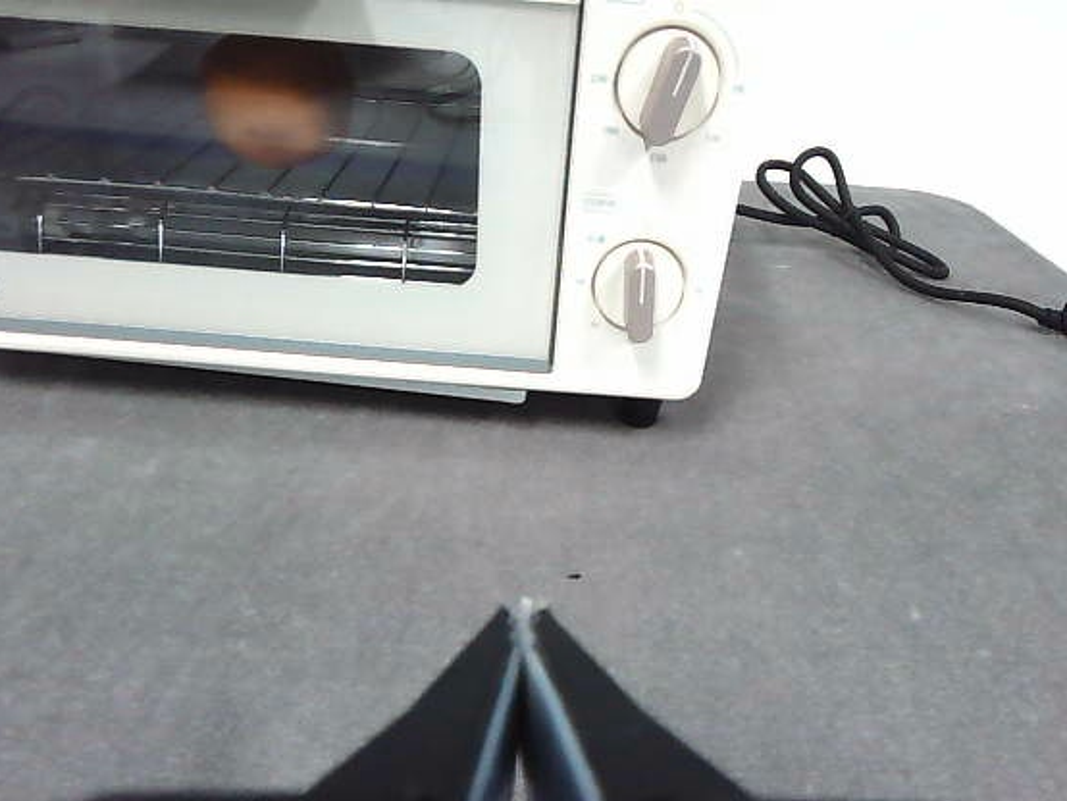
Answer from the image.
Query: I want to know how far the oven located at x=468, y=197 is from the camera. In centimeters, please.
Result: 33.5 centimeters
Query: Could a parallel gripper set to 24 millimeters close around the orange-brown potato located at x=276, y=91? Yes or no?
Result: no
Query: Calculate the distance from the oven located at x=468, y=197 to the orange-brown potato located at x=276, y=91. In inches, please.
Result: 3.1 inches
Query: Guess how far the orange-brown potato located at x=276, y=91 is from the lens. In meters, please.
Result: 0.316 meters
